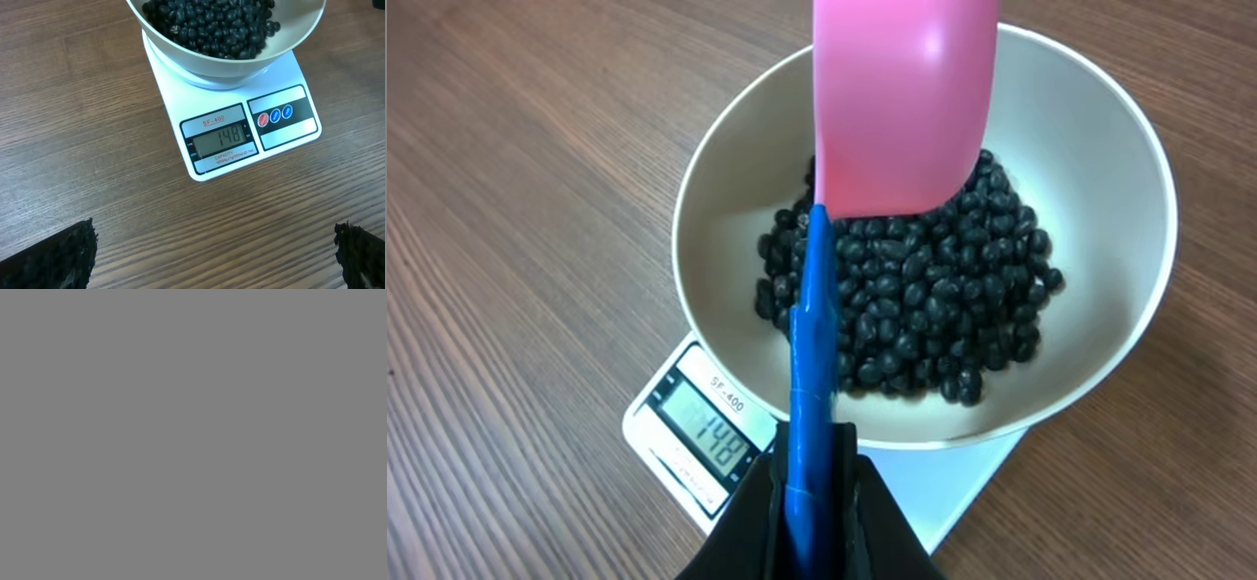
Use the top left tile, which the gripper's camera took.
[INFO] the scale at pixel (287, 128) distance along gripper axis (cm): 18.5
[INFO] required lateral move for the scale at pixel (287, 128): right
